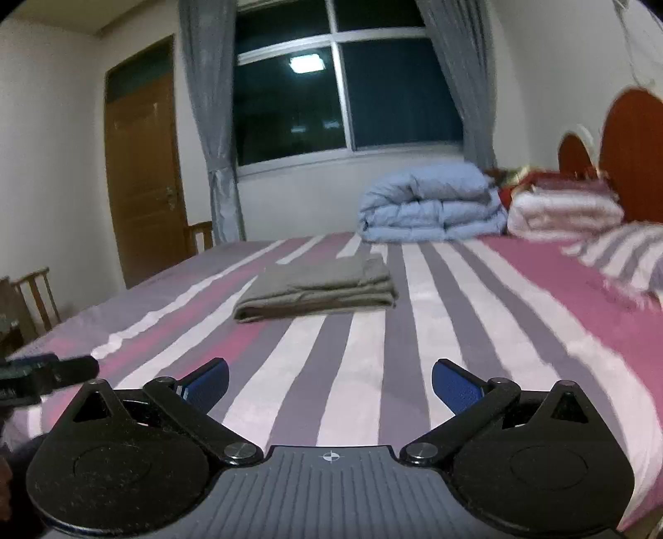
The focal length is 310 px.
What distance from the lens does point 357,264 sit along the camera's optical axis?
0.62 meters

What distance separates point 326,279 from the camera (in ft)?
1.82

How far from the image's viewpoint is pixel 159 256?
2157 mm

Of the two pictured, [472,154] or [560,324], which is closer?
[560,324]

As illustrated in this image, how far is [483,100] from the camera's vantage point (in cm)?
149.1

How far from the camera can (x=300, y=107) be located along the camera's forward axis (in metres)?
1.82

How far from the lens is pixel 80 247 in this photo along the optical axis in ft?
6.13

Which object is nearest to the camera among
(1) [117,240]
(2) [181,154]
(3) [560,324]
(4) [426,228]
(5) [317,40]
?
(3) [560,324]

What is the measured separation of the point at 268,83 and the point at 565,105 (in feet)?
6.15

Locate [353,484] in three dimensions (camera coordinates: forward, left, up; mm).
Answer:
(48, -4, -36)

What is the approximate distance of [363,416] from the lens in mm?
271

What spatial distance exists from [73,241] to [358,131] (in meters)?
2.32

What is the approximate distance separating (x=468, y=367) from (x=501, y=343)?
75mm

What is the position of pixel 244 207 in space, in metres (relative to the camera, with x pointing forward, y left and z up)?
(2.007, 0.603, 0.554)

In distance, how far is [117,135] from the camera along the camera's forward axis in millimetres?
1900

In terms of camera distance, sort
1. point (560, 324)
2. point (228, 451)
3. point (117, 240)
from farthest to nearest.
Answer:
point (117, 240) > point (560, 324) > point (228, 451)

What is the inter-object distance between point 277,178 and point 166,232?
0.96 metres

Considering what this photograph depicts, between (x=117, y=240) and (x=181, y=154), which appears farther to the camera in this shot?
(x=117, y=240)

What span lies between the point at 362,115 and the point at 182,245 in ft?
5.18

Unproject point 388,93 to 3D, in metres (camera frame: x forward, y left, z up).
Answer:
(1.717, -0.370, 1.281)

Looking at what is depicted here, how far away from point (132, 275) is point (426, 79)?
2.73 metres

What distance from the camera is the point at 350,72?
5.588 feet

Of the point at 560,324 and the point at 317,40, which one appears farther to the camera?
the point at 317,40
